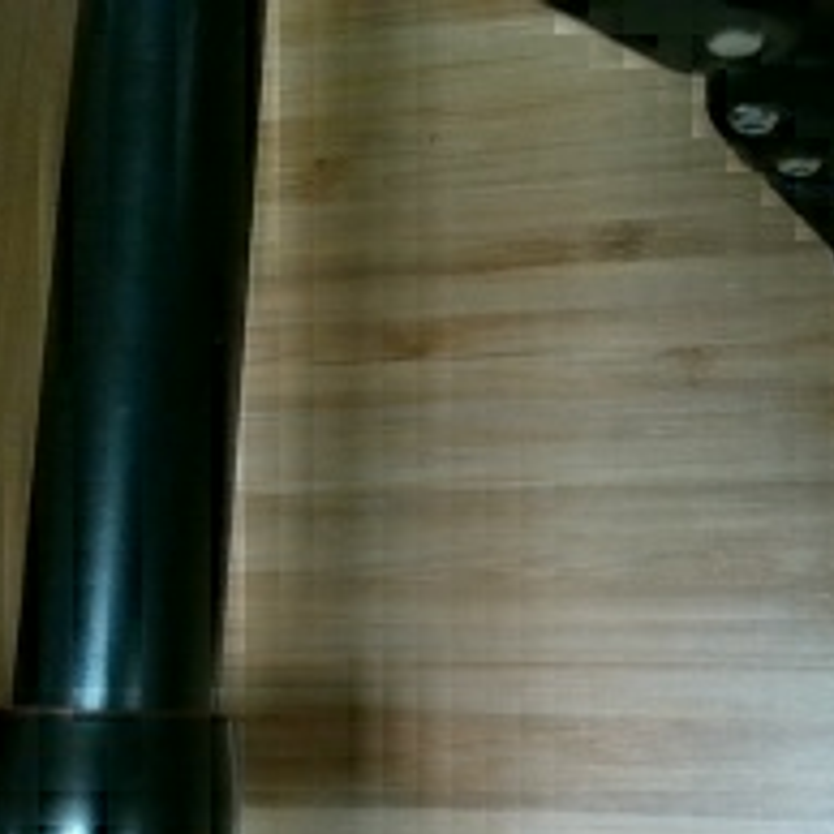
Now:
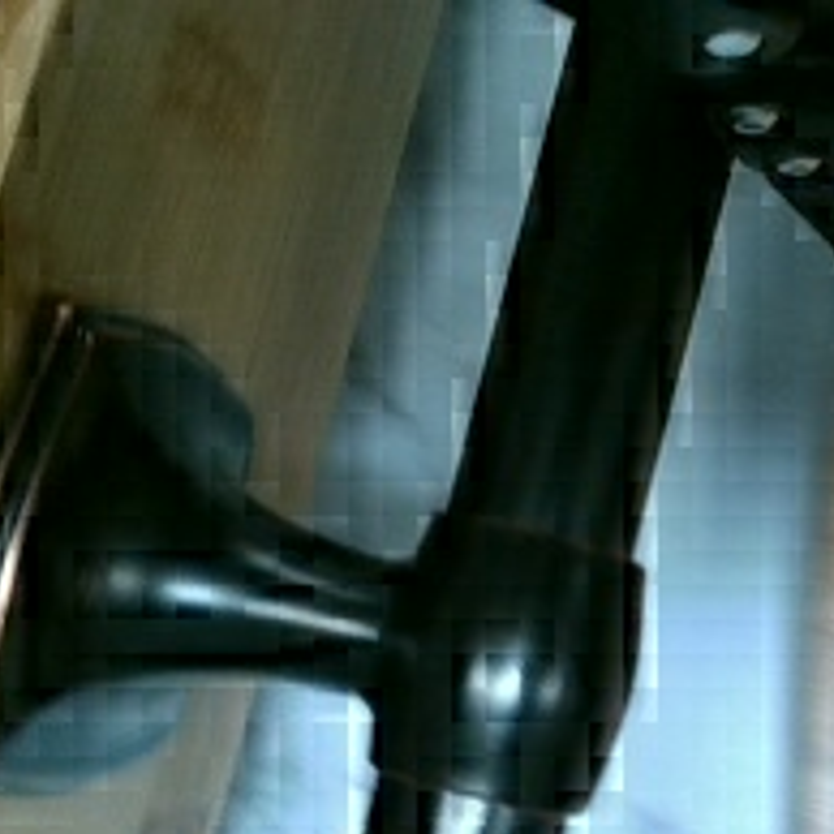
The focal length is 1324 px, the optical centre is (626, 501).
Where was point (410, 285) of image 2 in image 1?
out of view
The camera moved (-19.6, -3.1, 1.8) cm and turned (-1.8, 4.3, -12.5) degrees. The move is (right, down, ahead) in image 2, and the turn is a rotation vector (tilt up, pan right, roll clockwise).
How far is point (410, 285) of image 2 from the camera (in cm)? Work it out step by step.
Same point in image 1: out of view, so can't triangulate
Estimated depth ≈ 24.0 cm
